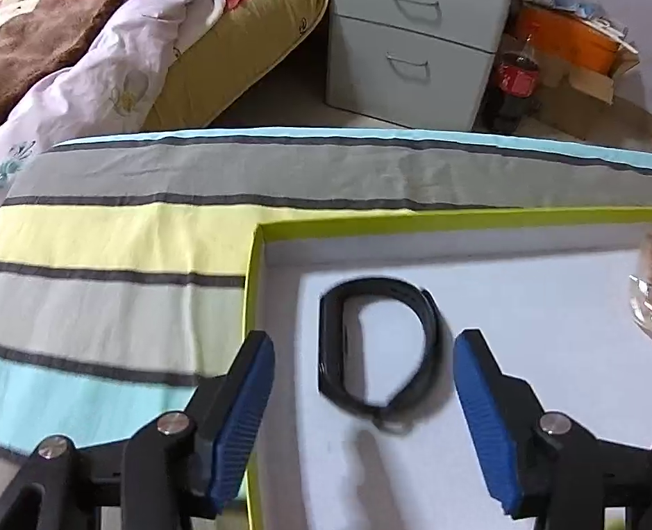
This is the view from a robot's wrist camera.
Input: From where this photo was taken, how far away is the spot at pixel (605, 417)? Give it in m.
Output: 0.164
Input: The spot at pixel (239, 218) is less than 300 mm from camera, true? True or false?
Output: True
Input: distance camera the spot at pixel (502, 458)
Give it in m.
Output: 0.074
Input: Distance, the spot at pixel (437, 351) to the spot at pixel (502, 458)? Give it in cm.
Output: 10.2
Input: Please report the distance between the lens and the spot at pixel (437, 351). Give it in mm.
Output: 175
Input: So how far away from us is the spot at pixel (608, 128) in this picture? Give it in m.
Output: 1.082
